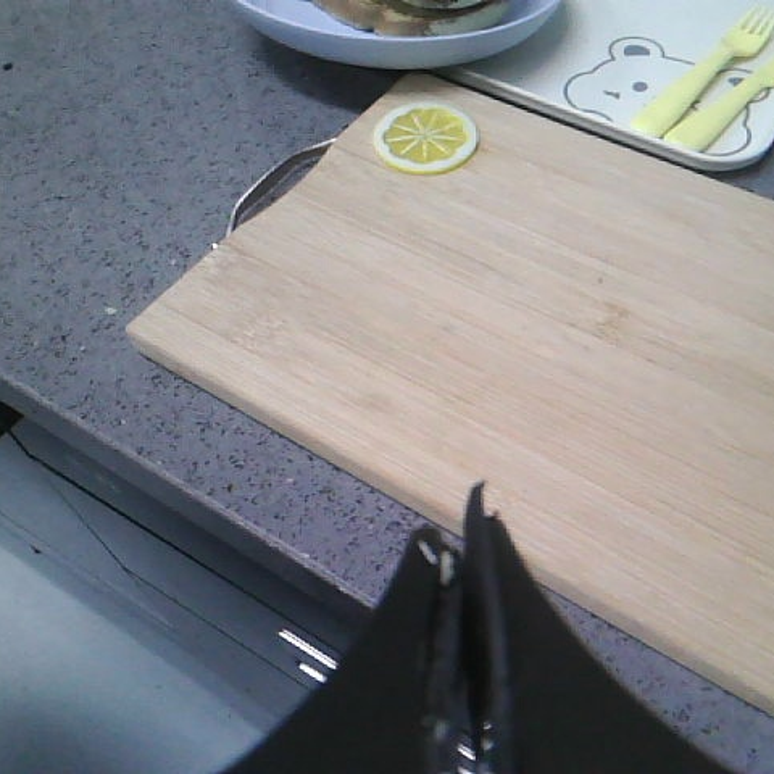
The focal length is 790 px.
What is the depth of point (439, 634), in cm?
8.4
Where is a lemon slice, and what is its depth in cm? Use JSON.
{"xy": [423, 137], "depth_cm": 43.3}
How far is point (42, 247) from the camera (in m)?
0.411
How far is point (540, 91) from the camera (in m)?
0.487
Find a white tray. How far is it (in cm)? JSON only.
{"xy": [602, 57], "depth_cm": 50.8}
